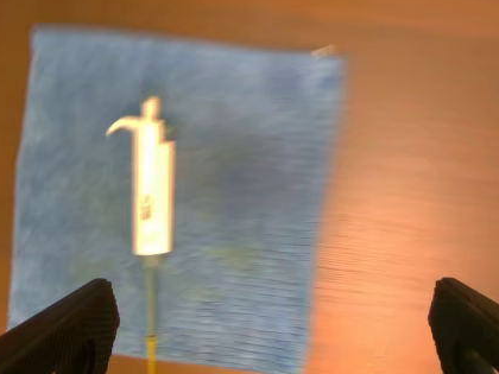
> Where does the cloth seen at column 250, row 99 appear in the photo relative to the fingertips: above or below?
The cloth seen at column 250, row 99 appears above the fingertips in the photo.
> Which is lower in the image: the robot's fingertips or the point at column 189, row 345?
In the image, the point at column 189, row 345 appears lower than the robot's fingertips.
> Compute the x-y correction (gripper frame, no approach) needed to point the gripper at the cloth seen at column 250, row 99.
Shift 3.1 centimetres left and 3.4 centimetres down.
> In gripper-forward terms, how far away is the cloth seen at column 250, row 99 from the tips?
Something like 27.3 centimetres.
